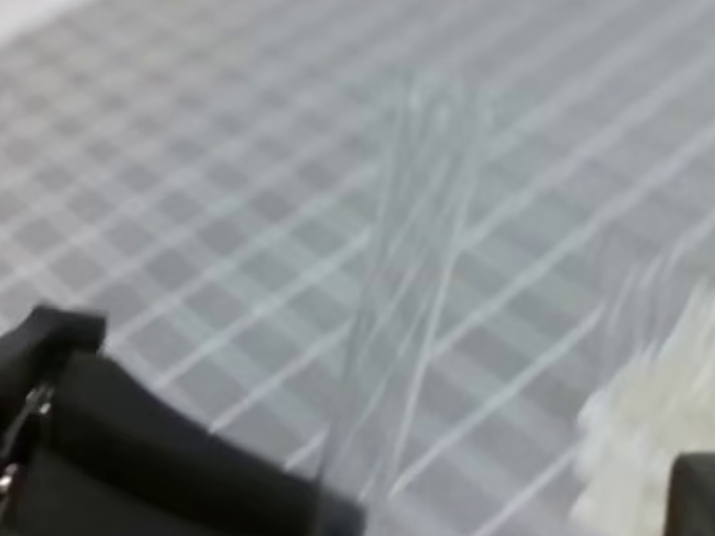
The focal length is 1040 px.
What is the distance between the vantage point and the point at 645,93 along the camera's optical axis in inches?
27.51

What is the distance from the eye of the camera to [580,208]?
2.033 feet

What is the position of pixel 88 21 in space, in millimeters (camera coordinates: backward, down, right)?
(-856, -199, -218)

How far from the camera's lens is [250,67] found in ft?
2.551

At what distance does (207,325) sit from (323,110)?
0.696 feet

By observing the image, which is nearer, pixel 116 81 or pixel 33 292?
pixel 33 292

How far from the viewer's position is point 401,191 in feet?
2.131

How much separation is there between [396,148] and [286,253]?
0.118 metres

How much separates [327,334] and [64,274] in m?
0.172

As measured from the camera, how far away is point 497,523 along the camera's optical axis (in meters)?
0.464

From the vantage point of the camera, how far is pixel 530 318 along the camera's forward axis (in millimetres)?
558

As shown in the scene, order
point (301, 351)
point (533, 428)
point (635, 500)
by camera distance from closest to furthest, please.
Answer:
point (635, 500) → point (533, 428) → point (301, 351)

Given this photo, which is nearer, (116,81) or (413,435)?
(413,435)

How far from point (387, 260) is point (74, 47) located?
36.6cm

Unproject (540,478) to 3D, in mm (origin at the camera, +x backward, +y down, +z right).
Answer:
(-480, 97, 84)

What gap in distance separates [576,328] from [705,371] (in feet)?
0.368

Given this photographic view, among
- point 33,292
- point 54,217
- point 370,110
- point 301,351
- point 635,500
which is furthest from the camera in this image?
point 370,110

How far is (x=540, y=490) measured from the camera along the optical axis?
18.72 inches

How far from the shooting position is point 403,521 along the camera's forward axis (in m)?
0.470

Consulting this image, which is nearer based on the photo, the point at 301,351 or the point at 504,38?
the point at 301,351

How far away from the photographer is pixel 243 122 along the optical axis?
0.723 m

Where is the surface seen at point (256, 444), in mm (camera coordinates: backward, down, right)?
(-509, 87, -49)

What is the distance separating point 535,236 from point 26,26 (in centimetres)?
48.5
